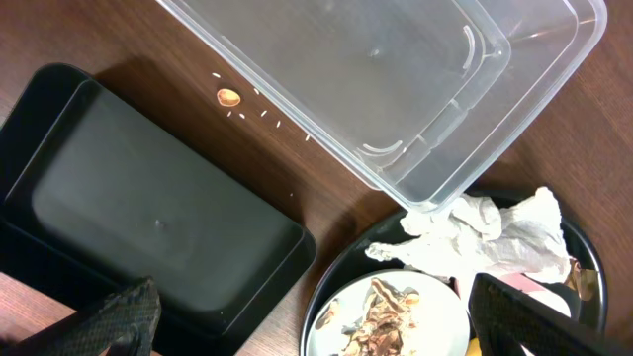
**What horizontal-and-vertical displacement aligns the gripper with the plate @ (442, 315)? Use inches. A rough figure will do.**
Right: 6 in, then down: 9 in.

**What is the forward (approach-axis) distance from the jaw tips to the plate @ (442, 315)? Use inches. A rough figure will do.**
Approx. 7 in.

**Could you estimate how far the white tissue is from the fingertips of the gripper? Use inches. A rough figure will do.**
Approx. 11 in.

